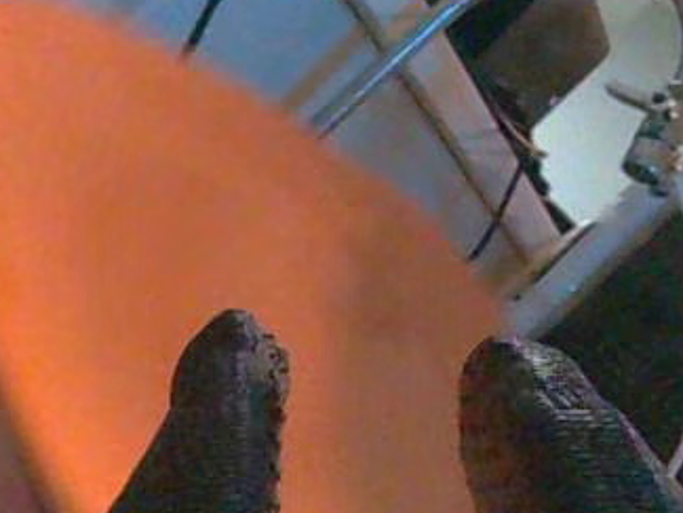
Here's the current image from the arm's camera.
Operator: I'm trying to figure out how much farther back the surface at (458,79) is than the surface at (213,174). Any idea?
[A] 36.9 cm
[B] 20.8 cm
[C] 65.5 cm
Robot: [A]
Operator: The surface at (570,492) is how far from the camera?
[A] 7.1 cm
[B] 29.4 cm
[C] 11.4 cm
[D] 18.3 cm
Robot: [A]
Operator: So how far is the surface at (566,410) from the surface at (458,79)?
[A] 59.9 cm
[B] 103.2 cm
Robot: [A]
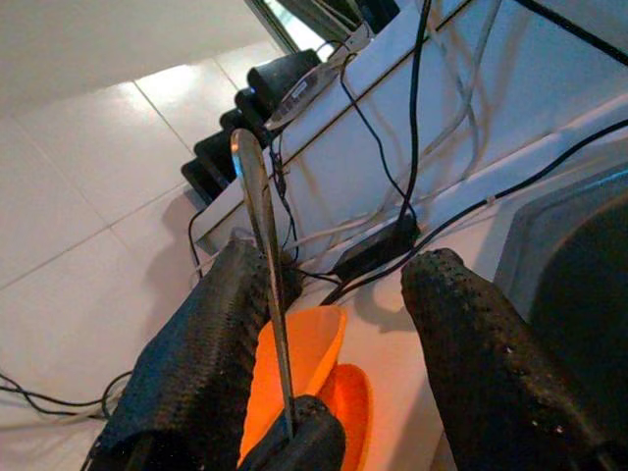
Operator: I'm trying to figure out how much farther back the surface at (74,432) is than the surface at (528,69). Any idea?
[A] 22.3 cm
[B] 87.7 cm
[C] 11.2 cm
[D] 44.2 cm
Robot: [A]
Operator: The surface at (160,196) is how far from the camera?
[A] 175.5 cm
[B] 85.7 cm
Robot: [B]
Operator: So how far is the surface at (74,432) from the surface at (250,331)?
[A] 71.6 cm
[B] 134.9 cm
Robot: [A]
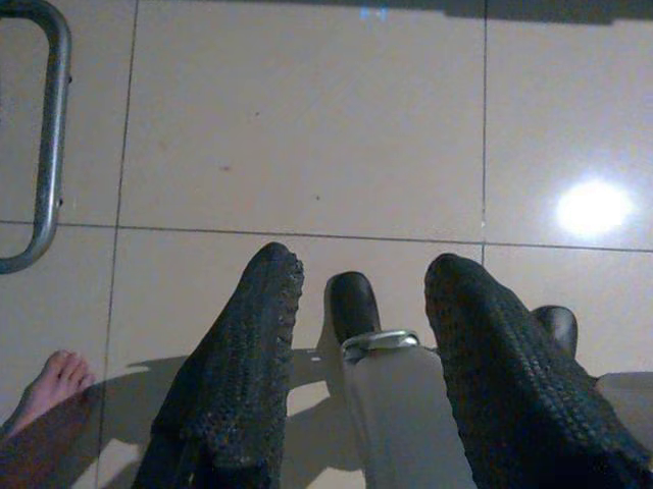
Operator: The surface at (49,180) is how far from the camera?
[A] 92.4 cm
[B] 138.3 cm
[C] 61.7 cm
Robot: [C]
Operator: So how far is the surface at (397,236) from the surface at (78,299)?
[A] 19.7 cm
[B] 31.5 cm
[C] 50.4 cm
[D] 12.3 cm
Robot: [C]
